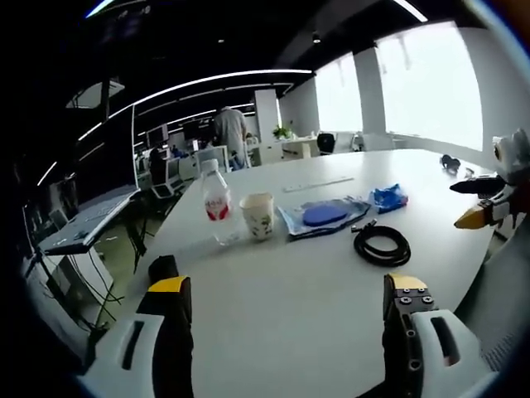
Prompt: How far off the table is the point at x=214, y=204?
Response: 9.8 cm

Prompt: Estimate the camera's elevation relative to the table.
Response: 20.7 cm

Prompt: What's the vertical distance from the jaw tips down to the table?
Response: 11.2 cm

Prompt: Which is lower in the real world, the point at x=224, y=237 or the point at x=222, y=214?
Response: the point at x=224, y=237

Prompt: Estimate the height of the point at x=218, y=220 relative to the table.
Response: 6.3 cm

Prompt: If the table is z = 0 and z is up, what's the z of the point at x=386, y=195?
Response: 1.9 cm

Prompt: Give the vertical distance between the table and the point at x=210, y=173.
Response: 15.4 cm

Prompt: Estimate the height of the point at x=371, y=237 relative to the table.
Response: 0.0 cm

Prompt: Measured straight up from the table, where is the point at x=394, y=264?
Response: 0.0 cm

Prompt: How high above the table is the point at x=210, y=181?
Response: 13.9 cm

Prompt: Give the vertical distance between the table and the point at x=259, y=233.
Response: 2.1 cm

